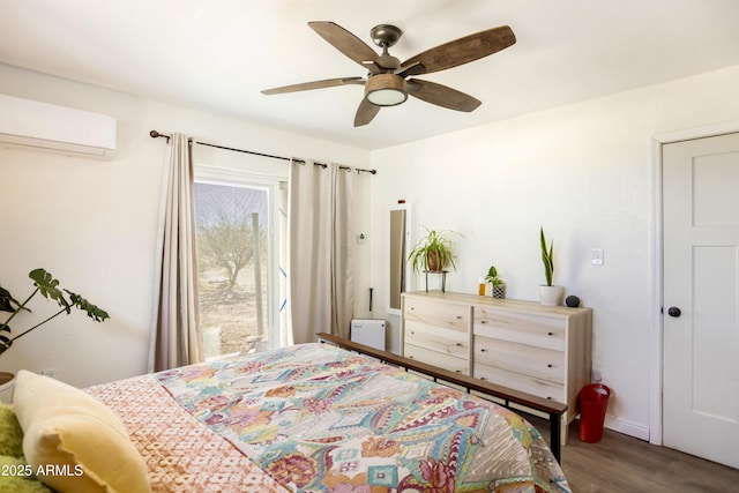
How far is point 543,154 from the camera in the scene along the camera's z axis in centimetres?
305

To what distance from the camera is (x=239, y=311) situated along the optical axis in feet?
11.3

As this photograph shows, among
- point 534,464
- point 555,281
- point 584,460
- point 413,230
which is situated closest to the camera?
point 534,464

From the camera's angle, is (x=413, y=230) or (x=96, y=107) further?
(x=413, y=230)

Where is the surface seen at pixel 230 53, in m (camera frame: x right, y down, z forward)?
(-0.82, -1.13, 2.16)

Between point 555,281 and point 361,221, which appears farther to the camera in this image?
point 361,221

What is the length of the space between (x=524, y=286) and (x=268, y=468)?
8.63 feet

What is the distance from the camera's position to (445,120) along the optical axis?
3.30 metres

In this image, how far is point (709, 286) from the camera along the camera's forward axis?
2336mm

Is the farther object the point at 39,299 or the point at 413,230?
the point at 413,230

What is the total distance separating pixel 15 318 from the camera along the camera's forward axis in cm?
238

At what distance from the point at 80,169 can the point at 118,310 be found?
1.04 m

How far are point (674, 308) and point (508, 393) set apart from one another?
1.66 m

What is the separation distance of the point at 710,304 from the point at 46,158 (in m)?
4.43

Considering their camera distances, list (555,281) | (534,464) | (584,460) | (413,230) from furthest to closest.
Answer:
(413,230) → (555,281) → (584,460) → (534,464)

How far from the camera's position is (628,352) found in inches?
103

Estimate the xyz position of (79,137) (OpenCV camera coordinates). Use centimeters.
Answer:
(-190, -71, 240)

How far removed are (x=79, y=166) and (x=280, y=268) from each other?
1.77m

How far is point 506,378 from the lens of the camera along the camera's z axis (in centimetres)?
277

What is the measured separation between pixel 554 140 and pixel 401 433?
8.76 ft

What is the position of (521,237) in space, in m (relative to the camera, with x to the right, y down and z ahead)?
(1.31, -0.08, 3.17)

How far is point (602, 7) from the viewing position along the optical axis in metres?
1.70

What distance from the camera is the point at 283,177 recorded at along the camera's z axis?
144 inches
